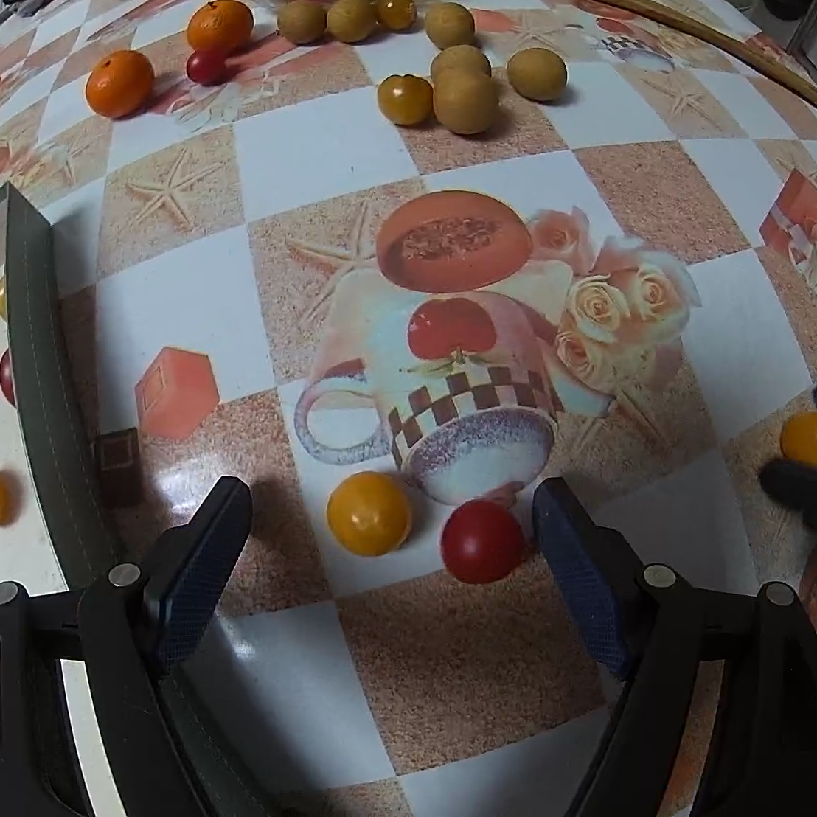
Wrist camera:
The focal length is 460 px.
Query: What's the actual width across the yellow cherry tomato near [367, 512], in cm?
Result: roughly 2.1 cm
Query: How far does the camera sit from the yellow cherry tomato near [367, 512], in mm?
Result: roughly 104 mm
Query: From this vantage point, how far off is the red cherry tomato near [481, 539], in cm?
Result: roughly 10.1 cm
